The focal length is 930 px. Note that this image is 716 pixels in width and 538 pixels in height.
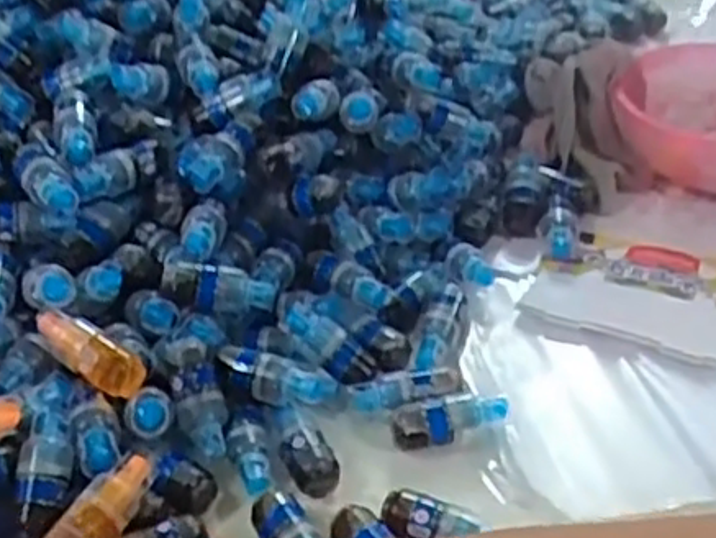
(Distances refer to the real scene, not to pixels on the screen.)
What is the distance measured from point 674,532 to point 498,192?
0.51m

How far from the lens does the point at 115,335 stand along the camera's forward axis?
0.65 meters

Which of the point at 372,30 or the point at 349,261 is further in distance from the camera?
the point at 372,30

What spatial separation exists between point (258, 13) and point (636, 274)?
400 millimetres

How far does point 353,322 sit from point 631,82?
416mm

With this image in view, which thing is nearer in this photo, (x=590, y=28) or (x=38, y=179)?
(x=38, y=179)

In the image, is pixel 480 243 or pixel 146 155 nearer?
pixel 146 155

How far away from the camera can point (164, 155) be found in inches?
28.02

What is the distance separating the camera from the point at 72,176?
0.68 m

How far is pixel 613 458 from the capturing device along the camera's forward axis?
2.037 feet

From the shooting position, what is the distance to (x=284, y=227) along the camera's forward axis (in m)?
0.74

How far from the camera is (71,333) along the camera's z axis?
1.994 ft

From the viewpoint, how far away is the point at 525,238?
81.6cm

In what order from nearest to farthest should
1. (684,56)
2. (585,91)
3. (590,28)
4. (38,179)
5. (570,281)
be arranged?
(38,179), (570,281), (585,91), (684,56), (590,28)

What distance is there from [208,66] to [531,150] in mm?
317

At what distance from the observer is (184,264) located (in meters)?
0.66

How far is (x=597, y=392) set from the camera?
65.3 centimetres

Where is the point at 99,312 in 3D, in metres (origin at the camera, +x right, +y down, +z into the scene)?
(-0.182, 0.031, 0.653)

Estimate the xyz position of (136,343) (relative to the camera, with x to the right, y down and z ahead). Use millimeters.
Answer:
(-153, 52, 642)

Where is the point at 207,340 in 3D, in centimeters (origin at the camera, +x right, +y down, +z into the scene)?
(-10.5, 5.0, 64.8)

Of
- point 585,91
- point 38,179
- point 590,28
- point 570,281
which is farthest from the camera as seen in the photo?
point 590,28

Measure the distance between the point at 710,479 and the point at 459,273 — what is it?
0.24m

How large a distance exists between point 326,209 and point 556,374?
0.22 metres
